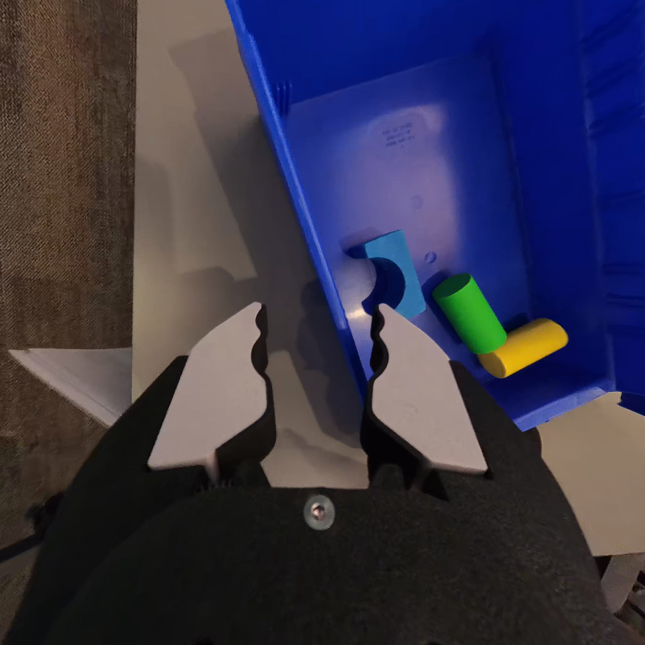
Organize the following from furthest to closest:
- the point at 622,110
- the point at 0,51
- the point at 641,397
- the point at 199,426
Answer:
the point at 0,51 > the point at 641,397 > the point at 622,110 > the point at 199,426

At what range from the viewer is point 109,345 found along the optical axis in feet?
2.802

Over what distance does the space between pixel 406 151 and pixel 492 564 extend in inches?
9.11

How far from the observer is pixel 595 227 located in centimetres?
18.7

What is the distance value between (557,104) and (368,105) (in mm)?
125

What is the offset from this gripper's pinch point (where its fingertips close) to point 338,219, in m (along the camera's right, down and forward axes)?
(0.013, -0.069, 0.058)

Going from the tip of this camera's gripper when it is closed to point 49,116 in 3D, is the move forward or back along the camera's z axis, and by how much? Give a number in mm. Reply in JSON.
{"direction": "forward", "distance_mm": 575}

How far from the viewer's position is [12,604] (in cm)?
100.3

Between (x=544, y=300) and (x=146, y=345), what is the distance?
0.328 m

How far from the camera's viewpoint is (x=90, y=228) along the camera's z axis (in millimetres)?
785

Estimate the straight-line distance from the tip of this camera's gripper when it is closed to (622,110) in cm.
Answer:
20.7

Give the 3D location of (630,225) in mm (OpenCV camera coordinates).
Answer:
(194, -61, 170)

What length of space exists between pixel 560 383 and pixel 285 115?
298 millimetres

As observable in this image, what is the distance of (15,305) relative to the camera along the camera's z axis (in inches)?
31.03

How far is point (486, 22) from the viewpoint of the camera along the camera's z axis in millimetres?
175

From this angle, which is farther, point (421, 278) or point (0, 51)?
point (0, 51)

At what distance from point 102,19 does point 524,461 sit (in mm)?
1209

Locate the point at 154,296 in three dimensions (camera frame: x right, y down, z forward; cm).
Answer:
(-11.8, -1.9, 19.0)

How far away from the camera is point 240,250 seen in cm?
19.5

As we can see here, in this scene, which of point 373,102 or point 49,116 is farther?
point 49,116

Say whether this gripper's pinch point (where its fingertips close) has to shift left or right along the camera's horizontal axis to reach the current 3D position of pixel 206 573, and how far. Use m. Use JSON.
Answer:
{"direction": "left", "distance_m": 0.017}

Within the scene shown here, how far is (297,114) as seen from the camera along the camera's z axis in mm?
183

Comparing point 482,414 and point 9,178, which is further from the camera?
point 9,178

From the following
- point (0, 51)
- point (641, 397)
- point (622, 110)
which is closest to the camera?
point (622, 110)

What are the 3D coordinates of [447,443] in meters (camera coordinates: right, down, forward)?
(0.031, 0.030, 0.066)

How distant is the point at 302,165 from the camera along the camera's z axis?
0.623 feet

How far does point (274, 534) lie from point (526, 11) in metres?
0.303
